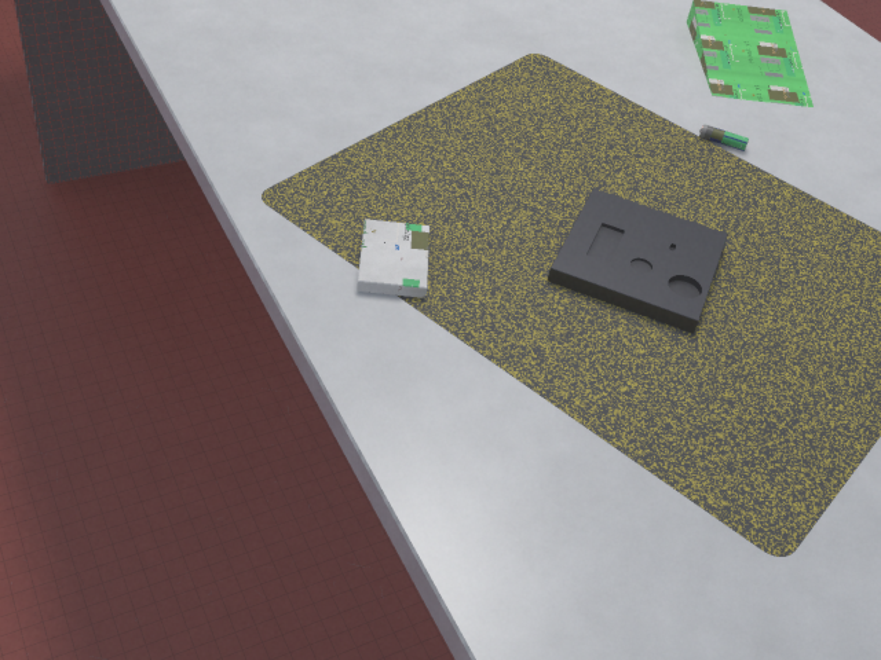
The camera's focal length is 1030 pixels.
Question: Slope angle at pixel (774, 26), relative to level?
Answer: about 10°

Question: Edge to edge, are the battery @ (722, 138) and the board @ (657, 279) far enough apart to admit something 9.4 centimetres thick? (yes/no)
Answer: yes

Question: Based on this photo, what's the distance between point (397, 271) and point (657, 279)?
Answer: about 22.8 centimetres

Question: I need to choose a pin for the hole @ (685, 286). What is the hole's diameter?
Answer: about 3.0 centimetres

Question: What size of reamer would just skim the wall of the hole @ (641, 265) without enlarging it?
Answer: about 2.0 centimetres

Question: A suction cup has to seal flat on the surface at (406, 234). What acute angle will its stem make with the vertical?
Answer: about 0°

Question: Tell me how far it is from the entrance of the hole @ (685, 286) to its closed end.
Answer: about 0.7 centimetres

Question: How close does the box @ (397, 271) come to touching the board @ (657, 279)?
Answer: about 10.6 centimetres

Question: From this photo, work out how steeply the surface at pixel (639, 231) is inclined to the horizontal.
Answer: about 0°

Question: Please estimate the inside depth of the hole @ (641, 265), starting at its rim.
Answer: about 0.3 centimetres

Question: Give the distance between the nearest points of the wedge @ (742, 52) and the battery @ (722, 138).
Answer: about 8.5 centimetres

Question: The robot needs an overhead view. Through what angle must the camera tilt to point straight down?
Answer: about 46°

